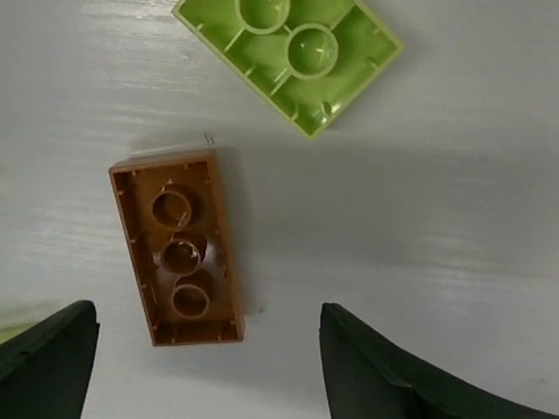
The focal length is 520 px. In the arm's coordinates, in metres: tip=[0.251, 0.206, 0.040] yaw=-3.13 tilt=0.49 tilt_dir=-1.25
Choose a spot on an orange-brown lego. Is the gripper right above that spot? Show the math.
Orange-brown lego: pixel (178, 248)
Where the gripper would land: (220, 278)
Offset right in the image: about -0.013 m
Offset up in the image: about 0.010 m
Image right, in the arm's axes = (cos(yaw), sin(yaw)) = (cos(-3.13), sin(-3.13)) = (-1.000, -0.012)
Image up, in the arm's axes = (-sin(yaw), cos(yaw)) = (0.012, -1.000)
Move = offset right * image right + offset up * image up = -0.013 * (-1.000, -0.012) + 0.010 * (0.012, -1.000) = (0.013, -0.010) m
New position = tip + move = (0.251, 0.206) + (0.013, -0.010) = (0.264, 0.196) m
Distance to move = sqrt(0.013^2 + (-0.010)^2) = 0.016 m
Lined up (within 0.02 m)? 0.016 < 0.02, so yes
